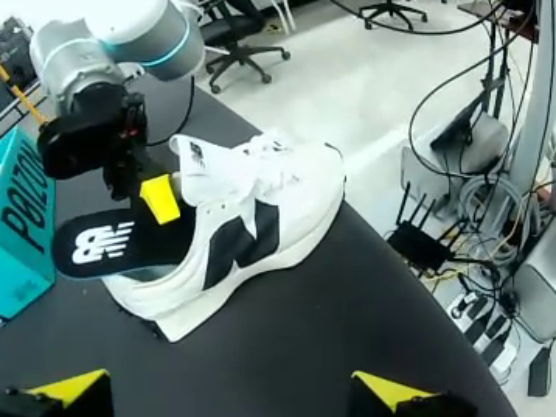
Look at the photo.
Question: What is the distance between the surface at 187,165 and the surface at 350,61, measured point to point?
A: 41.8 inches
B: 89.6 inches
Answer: B: 89.6 inches

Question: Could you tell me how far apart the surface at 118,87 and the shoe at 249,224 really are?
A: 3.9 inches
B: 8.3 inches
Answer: B: 8.3 inches

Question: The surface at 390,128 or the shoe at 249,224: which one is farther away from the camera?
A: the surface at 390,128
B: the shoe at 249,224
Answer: A: the surface at 390,128

